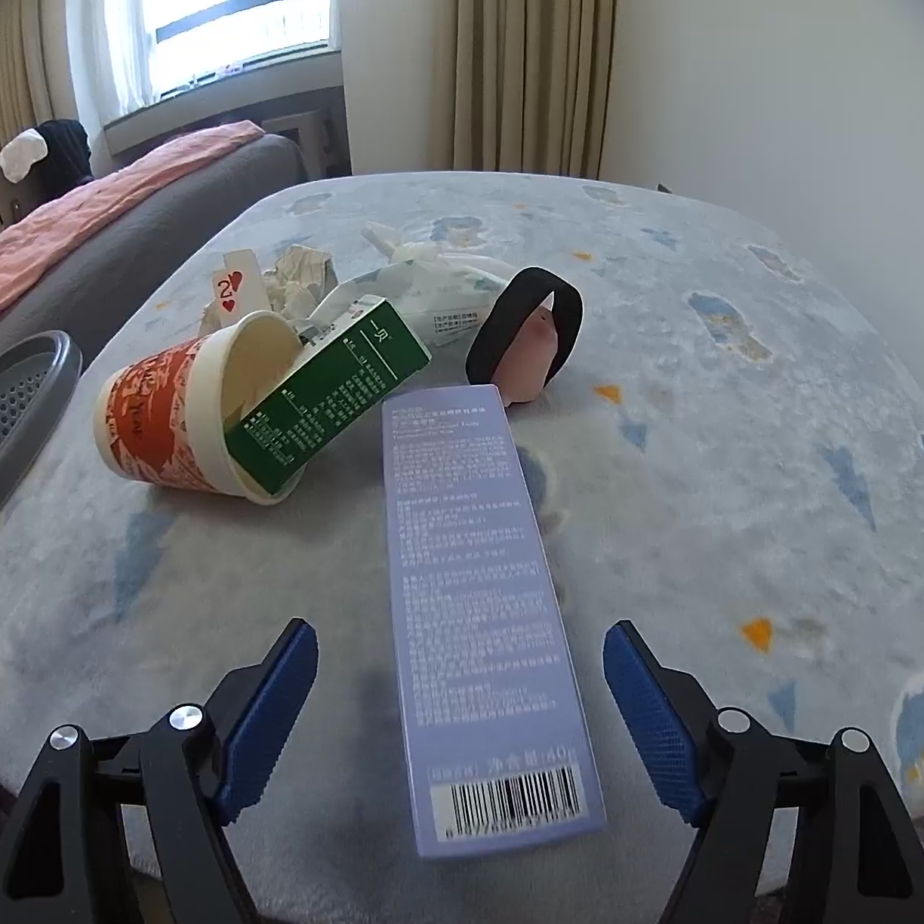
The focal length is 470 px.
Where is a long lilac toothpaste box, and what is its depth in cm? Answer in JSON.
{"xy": [501, 768], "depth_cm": 9.2}
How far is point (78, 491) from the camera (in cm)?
18.0
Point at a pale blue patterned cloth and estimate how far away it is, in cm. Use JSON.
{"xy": [745, 482], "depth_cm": 18.4}
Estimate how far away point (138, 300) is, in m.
0.505
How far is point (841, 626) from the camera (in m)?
0.140
